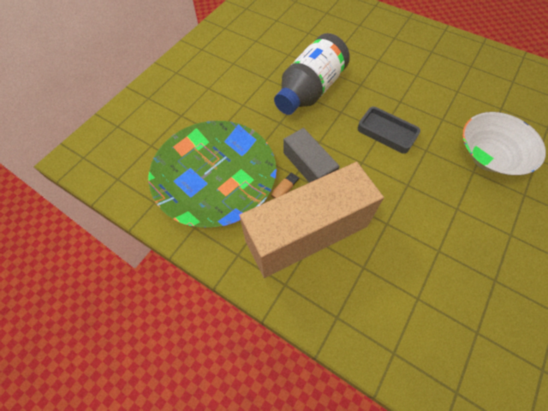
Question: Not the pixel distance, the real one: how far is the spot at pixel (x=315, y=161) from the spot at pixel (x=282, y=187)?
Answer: 1.9 inches

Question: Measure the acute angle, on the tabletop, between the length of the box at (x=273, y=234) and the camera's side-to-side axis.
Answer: 27°

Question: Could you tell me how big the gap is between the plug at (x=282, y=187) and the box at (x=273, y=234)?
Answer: 1.1 inches

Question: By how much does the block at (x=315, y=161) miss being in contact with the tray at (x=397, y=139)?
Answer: 2.7 inches

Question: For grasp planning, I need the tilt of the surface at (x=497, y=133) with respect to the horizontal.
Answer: 51°

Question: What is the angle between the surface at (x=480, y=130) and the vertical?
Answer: 39°

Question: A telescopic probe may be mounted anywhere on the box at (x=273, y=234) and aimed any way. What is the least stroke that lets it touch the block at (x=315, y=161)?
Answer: 0.7 inches

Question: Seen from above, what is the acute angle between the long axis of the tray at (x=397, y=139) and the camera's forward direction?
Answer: 54°

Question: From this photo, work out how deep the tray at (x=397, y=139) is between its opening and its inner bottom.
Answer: 0.3 inches

